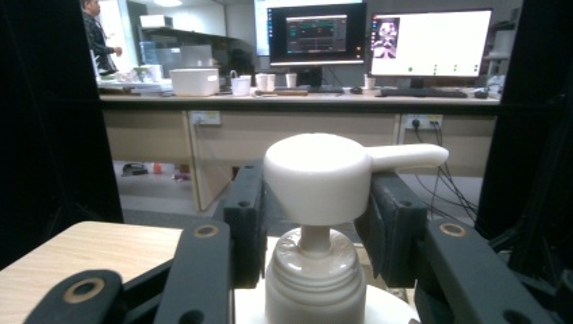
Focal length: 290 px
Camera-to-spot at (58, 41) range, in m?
About 1.18 m
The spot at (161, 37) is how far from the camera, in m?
About 5.06 m
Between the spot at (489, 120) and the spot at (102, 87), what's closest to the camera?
The spot at (489, 120)
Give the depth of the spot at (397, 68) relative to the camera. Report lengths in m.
About 1.74 m
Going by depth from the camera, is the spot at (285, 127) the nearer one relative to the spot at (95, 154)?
No
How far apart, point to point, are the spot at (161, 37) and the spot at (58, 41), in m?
About 4.41 m
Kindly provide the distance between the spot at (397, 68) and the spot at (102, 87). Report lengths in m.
About 1.85 m
